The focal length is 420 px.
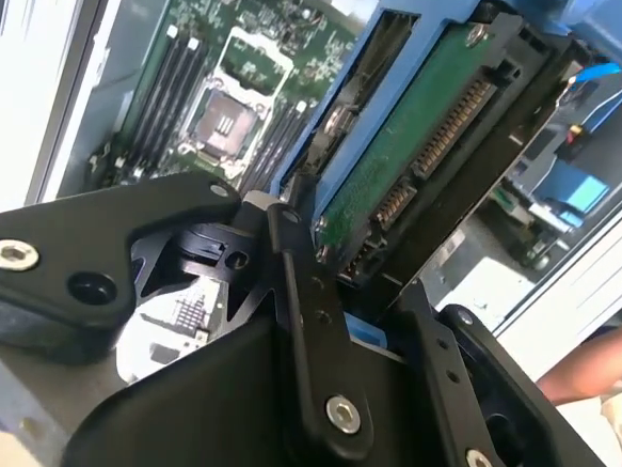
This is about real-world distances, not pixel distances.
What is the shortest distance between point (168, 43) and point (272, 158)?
154mm

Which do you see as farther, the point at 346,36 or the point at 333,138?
the point at 346,36

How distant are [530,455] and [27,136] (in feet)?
1.849

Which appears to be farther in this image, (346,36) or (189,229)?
(346,36)

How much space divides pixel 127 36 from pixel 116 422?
1.135 ft

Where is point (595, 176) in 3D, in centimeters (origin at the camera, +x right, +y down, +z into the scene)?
(23.3, -4.6, 33.8)

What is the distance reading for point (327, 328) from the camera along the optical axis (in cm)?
8.2

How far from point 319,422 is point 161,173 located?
462 mm

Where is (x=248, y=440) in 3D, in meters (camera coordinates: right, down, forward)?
(-0.009, 0.031, 0.064)

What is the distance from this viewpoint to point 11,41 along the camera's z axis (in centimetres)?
43.7

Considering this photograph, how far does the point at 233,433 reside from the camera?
0.064 m

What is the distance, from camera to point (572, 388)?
2.676 ft

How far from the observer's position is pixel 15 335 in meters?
0.063

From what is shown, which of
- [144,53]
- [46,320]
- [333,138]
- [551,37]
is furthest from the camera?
[144,53]

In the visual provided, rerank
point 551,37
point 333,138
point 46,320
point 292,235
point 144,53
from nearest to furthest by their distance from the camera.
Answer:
1. point 46,320
2. point 551,37
3. point 292,235
4. point 333,138
5. point 144,53

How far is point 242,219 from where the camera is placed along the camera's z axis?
114mm

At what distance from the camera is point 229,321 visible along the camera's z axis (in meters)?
0.108

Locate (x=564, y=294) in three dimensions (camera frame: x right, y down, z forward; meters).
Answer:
(0.233, 0.056, 0.383)

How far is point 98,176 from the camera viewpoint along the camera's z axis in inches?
17.95

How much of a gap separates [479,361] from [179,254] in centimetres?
8.1

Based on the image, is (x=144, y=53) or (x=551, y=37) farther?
(x=144, y=53)

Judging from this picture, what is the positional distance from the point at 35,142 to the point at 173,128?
0.154 m

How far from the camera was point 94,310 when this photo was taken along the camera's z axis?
65mm
